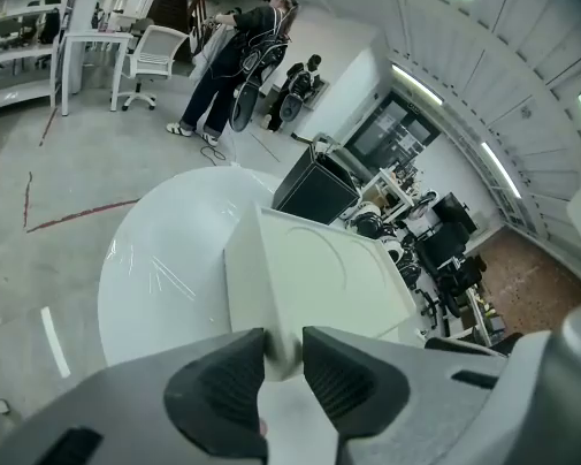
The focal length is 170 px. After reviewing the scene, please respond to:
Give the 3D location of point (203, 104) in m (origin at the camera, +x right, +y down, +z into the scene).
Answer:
(-0.766, -1.175, 1.277)

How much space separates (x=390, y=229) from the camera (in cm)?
197.8

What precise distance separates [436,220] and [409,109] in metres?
3.222

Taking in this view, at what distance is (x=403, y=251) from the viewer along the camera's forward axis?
1749 millimetres

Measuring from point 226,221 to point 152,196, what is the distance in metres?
0.102

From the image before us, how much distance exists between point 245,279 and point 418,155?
19.583 ft

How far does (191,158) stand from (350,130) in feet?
16.030

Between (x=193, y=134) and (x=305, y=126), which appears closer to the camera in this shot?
(x=193, y=134)

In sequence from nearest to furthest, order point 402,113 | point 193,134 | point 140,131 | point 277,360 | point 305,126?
point 277,360
point 140,131
point 193,134
point 305,126
point 402,113

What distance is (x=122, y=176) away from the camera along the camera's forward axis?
828 millimetres

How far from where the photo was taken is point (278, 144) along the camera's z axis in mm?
2679

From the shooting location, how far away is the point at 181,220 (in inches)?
7.39

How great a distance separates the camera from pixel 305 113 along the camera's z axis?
317.1 cm

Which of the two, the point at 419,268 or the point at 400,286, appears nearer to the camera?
the point at 400,286

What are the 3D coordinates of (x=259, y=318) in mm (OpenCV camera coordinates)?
(-23, 66, 123)

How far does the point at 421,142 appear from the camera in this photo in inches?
160.84

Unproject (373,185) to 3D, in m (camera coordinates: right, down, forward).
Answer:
(1.147, -0.652, 2.284)

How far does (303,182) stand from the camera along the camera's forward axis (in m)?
0.235

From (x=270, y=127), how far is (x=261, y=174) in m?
3.054

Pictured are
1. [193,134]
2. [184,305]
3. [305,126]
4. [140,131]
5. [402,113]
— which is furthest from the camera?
[402,113]

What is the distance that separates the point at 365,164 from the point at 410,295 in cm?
578.5

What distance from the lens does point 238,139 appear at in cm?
199.5

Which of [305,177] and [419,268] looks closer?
[305,177]
